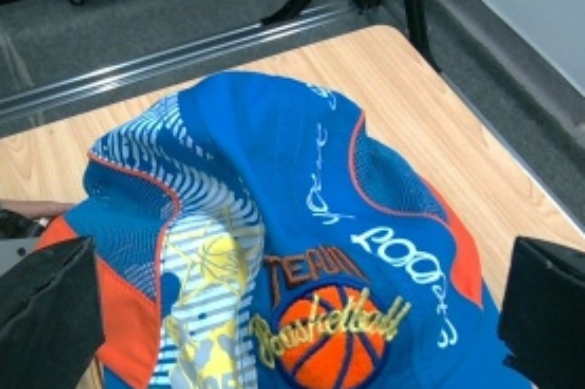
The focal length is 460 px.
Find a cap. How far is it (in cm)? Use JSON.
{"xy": [300, 354], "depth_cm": 12.5}
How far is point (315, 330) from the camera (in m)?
0.123
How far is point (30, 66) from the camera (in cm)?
131.9
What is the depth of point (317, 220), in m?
0.154
